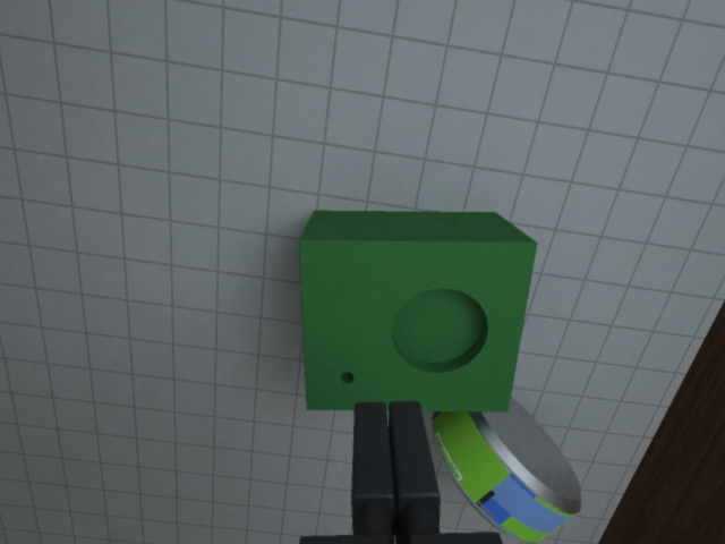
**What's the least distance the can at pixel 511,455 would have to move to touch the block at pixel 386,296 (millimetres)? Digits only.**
5

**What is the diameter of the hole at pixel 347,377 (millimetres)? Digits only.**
7

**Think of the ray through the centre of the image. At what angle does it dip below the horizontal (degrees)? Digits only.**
69

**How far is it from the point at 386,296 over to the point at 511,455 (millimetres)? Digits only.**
100

